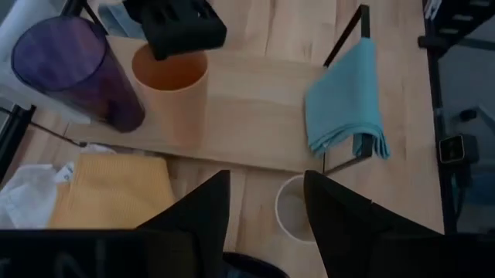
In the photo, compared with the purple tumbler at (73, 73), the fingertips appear lower.
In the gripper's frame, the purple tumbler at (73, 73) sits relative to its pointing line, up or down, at 3.0 cm up.
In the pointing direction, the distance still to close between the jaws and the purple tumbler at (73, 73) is 21.3 cm.
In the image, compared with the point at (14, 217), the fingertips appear higher.
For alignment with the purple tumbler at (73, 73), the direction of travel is left.
